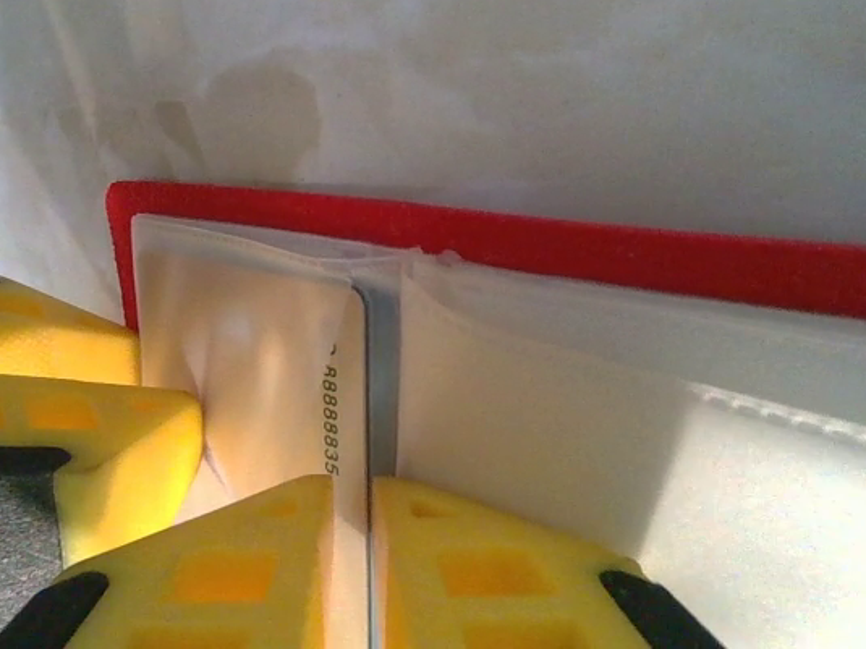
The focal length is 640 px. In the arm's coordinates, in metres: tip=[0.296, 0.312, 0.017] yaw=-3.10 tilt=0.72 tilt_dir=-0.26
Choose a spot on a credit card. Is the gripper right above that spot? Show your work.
Credit card: at (343, 382)
Going straight down, the gripper lands at: (362, 506)
Error right in the picture ≈ -0.004 m
Error up in the picture ≈ 0.018 m
Picture right, in the arm's axes = (cos(yaw), sin(yaw)) = (cos(-3.10), sin(-3.10)) = (-0.999, -0.042)
Picture up, in the arm's axes = (-sin(yaw), cos(yaw)) = (0.042, -0.999)
Move = error right × picture right + error up × picture up = -0.004 × (-0.999, -0.042) + 0.018 × (0.042, -0.999) = (0.005, -0.018) m
Goal = tip + move = (0.296, 0.312) + (0.005, -0.018) = (0.301, 0.294) m
Length of the move = √(0.005² + (-0.018)²) = 0.019 m
Lined up (within 0.02 m)? 0.019 < 0.02, so yes
